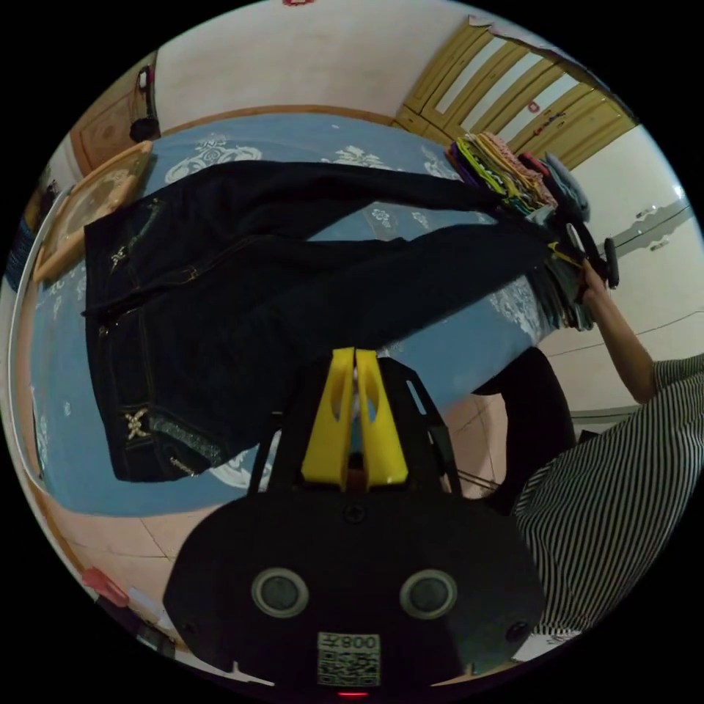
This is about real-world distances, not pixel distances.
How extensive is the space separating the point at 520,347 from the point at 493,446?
47.47 inches

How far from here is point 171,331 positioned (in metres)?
0.240

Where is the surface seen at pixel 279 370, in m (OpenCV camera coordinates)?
(-0.110, 0.017, 0.291)

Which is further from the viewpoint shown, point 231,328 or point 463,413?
point 463,413

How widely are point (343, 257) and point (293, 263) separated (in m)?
0.101

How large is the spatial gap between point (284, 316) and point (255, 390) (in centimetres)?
11.7

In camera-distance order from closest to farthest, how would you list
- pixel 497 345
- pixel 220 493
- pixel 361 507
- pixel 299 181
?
pixel 361 507
pixel 220 493
pixel 299 181
pixel 497 345

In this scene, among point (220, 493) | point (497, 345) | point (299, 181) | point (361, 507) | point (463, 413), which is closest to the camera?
point (361, 507)

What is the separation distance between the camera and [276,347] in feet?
0.956

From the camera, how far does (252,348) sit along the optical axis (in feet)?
0.915

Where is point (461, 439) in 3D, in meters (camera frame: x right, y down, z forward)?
(0.726, 0.544, 1.229)

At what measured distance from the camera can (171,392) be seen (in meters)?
0.227

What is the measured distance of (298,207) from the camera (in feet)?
1.195

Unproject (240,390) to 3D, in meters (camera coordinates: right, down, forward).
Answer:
(-0.161, 0.044, 0.266)

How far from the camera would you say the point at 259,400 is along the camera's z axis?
275 mm

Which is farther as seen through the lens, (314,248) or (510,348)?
(510,348)

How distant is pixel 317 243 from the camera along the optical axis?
36.4cm

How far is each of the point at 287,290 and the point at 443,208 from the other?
2.012 feet

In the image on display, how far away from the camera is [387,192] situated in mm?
449

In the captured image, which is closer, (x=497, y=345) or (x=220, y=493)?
(x=220, y=493)

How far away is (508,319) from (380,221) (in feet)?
1.573

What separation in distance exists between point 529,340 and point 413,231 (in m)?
0.531

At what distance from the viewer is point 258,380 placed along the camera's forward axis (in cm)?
27.7
